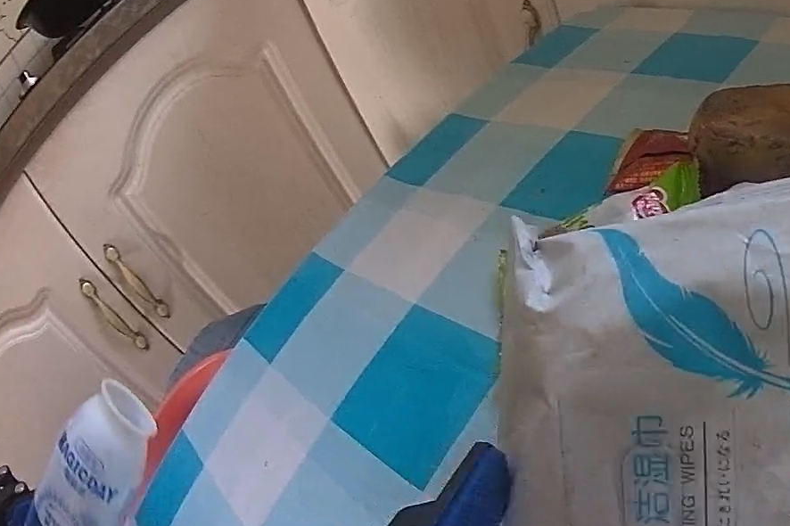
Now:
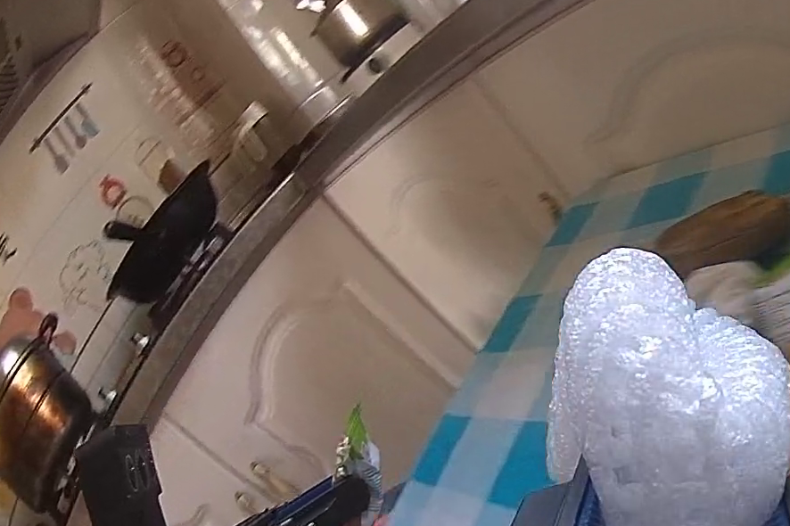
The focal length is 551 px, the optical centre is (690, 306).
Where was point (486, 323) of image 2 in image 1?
[407, 137]
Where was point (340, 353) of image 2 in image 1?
[235, 130]
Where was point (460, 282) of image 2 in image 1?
[393, 80]
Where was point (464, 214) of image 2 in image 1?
[425, 0]
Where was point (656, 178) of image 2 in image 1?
[688, 26]
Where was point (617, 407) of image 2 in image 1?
moved
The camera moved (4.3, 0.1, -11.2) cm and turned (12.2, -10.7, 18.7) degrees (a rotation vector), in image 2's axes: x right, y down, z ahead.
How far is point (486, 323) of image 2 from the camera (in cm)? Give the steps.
In image 1: (407, 137)
Lens distortion: too large to triangulate
Depth ≈ 83.2 cm
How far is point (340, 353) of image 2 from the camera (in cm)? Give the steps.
In image 1: (235, 130)
Lens distortion: too large to triangulate
Depth ≈ 70.4 cm
